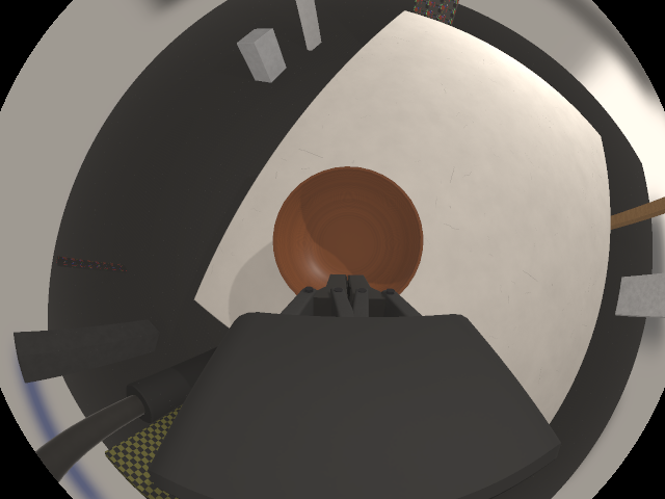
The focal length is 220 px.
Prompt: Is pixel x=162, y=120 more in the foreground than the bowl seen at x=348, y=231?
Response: Nope

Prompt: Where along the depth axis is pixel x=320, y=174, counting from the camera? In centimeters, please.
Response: Around 22.9 cm

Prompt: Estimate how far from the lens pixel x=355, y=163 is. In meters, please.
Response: Around 0.281 m

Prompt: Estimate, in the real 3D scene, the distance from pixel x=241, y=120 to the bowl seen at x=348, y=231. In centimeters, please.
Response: Around 167.1 cm

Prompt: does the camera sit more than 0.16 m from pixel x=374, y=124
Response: Yep

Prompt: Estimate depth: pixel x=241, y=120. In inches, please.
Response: Around 56.0 in

